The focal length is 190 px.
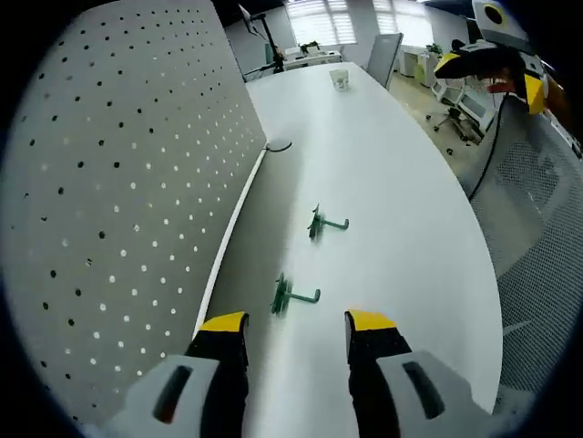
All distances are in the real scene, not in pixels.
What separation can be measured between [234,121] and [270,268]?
9.27 inches

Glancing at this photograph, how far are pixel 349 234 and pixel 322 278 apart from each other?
0.061 m

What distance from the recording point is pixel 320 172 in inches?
11.80

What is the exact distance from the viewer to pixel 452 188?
21.3 cm

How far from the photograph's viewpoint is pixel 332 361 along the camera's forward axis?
139 mm

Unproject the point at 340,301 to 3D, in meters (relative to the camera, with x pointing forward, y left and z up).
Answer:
(0.174, -0.044, -0.077)

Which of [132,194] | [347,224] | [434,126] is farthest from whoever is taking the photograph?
[434,126]

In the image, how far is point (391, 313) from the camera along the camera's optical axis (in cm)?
15.2

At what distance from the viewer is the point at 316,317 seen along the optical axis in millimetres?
170

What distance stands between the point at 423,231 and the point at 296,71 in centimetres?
155.6

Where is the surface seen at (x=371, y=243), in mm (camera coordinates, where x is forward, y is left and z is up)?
(204, -85, -22)

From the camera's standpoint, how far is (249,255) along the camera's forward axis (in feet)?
0.771

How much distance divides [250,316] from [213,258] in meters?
0.089

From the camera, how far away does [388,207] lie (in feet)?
0.739

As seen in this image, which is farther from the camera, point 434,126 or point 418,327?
point 434,126

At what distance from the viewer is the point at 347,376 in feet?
0.415

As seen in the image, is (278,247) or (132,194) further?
(278,247)

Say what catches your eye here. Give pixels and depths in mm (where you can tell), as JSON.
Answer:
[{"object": "white pegboard", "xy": [108, 182]}, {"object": "white table", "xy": [393, 202], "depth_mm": 229}]
